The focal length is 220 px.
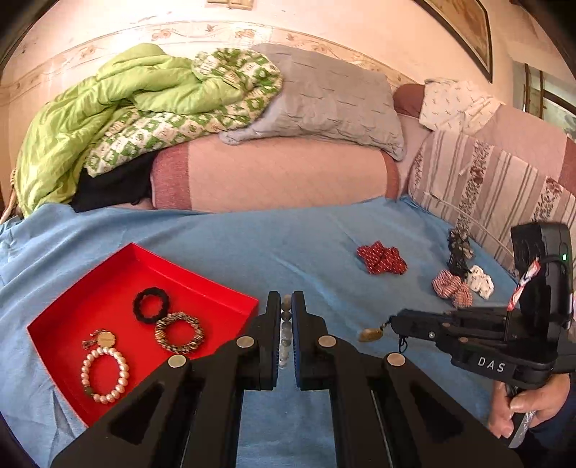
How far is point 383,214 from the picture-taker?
609 mm

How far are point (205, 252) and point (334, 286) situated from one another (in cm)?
22.4

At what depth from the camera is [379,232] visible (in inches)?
20.49

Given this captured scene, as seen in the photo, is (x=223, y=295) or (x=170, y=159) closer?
(x=223, y=295)

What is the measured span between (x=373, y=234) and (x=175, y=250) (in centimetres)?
43.6

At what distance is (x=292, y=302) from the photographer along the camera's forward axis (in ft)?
0.37

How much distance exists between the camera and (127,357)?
0.17m

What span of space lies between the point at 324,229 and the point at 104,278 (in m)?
0.45

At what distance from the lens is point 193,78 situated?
429 millimetres

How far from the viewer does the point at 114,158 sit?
0.38 metres

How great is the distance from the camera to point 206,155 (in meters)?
0.48

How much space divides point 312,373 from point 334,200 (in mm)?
619

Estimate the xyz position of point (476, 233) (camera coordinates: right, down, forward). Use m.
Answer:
(0.606, -0.023, 0.512)

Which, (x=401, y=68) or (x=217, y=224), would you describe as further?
(x=401, y=68)

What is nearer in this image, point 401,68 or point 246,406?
point 246,406

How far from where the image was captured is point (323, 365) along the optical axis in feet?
0.23

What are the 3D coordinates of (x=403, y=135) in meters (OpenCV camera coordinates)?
(0.472, -0.426, 0.729)

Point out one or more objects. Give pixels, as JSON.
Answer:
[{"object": "red tray", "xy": [58, 324]}]
